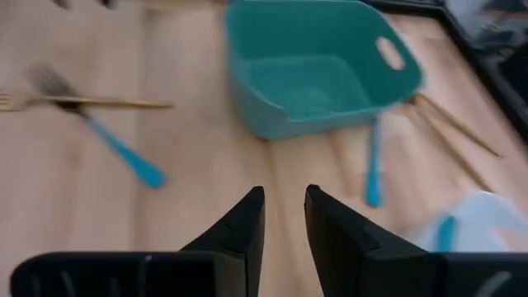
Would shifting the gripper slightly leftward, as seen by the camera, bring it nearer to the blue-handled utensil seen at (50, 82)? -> Yes.
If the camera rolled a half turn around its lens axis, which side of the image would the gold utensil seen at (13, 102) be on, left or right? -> Right.
